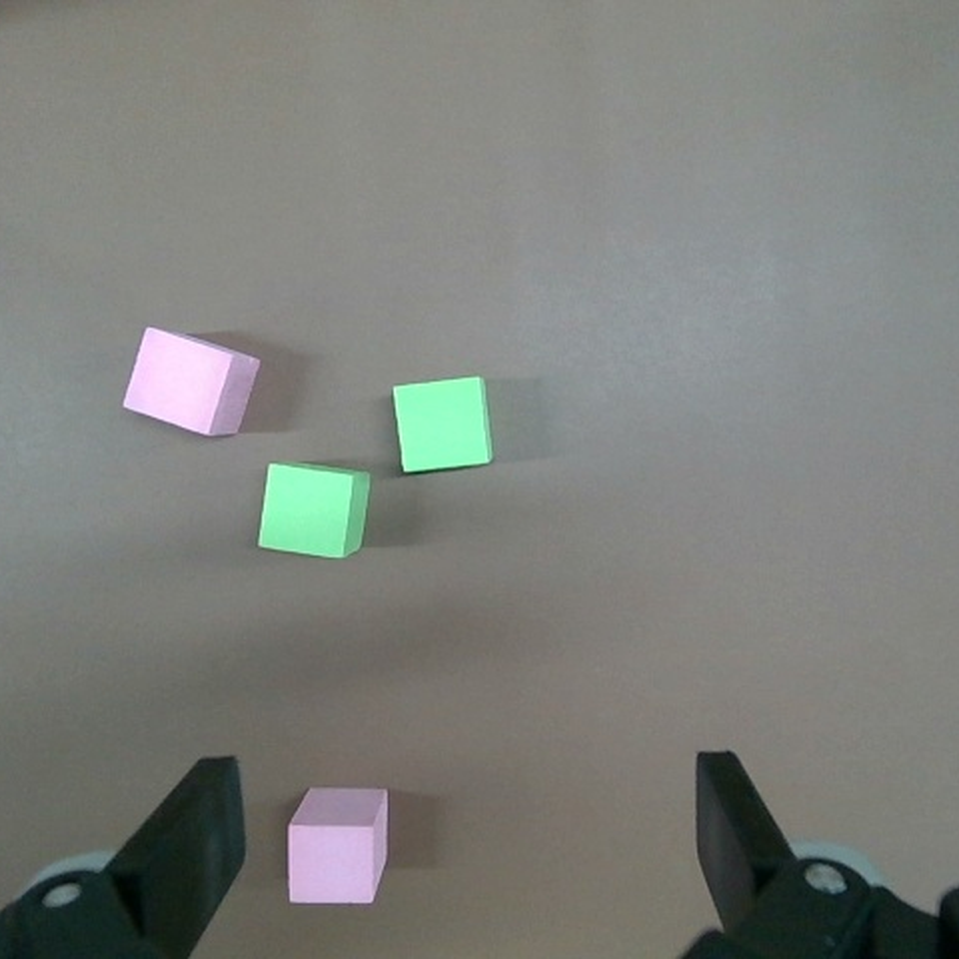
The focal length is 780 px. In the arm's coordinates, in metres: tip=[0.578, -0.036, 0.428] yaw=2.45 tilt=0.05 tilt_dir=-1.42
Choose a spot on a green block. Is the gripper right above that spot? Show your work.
Green block: pixel (314, 504)
Spot straight below the gripper: (524, 513)
Gap right in the image ~ -0.143 m
Gap up in the image ~ 0.016 m
Image right, in the arm's axes = (cos(yaw), sin(yaw)) = (cos(2.45), sin(2.45)) = (-0.770, 0.638)
Image up, in the arm's axes = (-sin(yaw), cos(yaw)) = (-0.638, -0.770)
Move = gap right * image right + gap up * image up = -0.143 * (-0.770, 0.638) + 0.016 * (-0.638, -0.770) = (0.100, -0.104) m
New position = tip + move = (0.578, -0.036) + (0.100, -0.104) = (0.678, -0.140) m
Distance to move = sqrt(0.100**2 + (-0.104)**2) = 0.144 m
Lined up (within 0.02 m)? 0.144 >= 0.02, so no
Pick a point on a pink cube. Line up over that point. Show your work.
Pink cube: pixel (190, 384)
Spot straight below the gripper: (524, 513)
Gap right in the image ~ -0.226 m
Gap up in the image ~ 0.100 m
Image right, in the arm's axes = (cos(yaw), sin(yaw)) = (cos(2.45), sin(2.45)) = (-0.770, 0.638)
Image up, in the arm's axes = (-sin(yaw), cos(yaw)) = (-0.638, -0.770)
Move = gap right * image right + gap up * image up = -0.226 * (-0.770, 0.638) + 0.100 * (-0.638, -0.770) = (0.110, -0.221) m
New position = tip + move = (0.578, -0.036) + (0.110, -0.221) = (0.688, -0.257) m
Distance to move = sqrt(0.110**2 + (-0.221)**2) = 0.247 m
Lined up already (within 0.02 m)? 0.247 >= 0.02, so no
